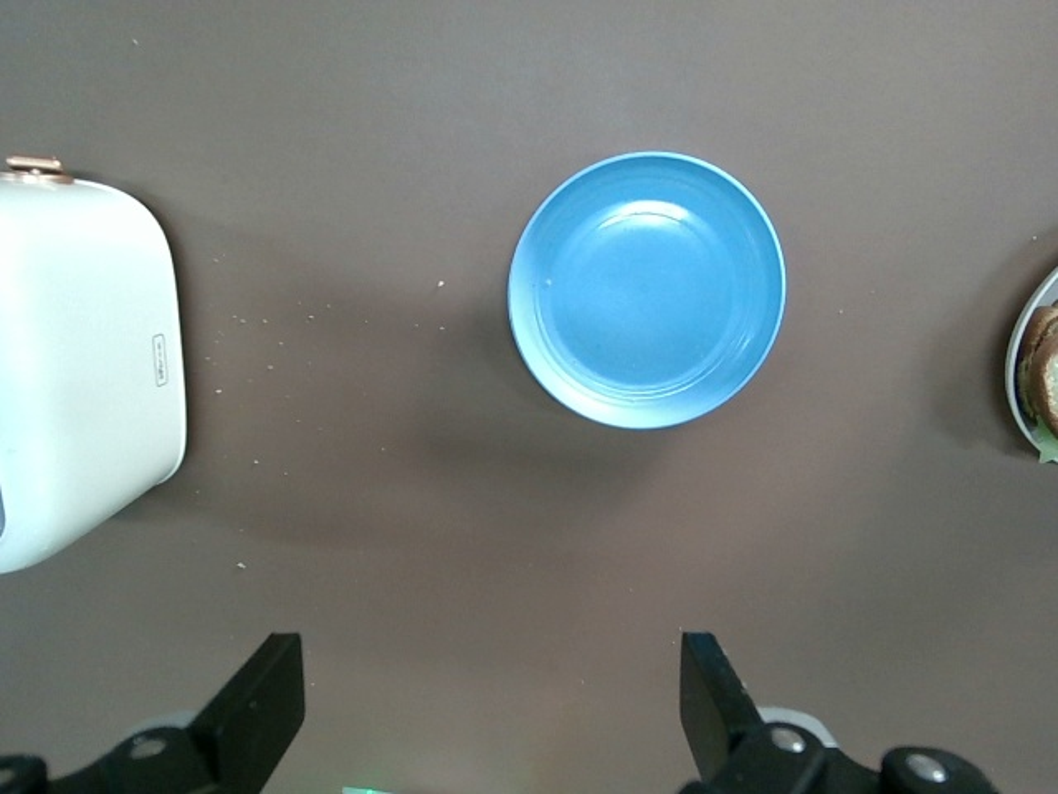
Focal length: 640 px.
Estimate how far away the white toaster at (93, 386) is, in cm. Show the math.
Real size ≈ 22.7 cm
Edge pixels: (93, 184), (93, 526)
Size in pixels = 526 - 184 = 342 px
Depth = focal length × real size / size in pixels = 640 × 22.7 / 342 = 42.5 cm
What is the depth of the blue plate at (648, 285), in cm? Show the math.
Real size ≈ 19.5 cm
Edge pixels: (509, 290), (784, 290)
Size in pixels = 784 - 509 = 275 px
Depth = focal length × real size / size in pixels = 640 × 19.5 / 275 = 45.4 cm
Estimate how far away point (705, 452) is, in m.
0.521
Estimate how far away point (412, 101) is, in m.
0.441
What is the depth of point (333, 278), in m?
0.479
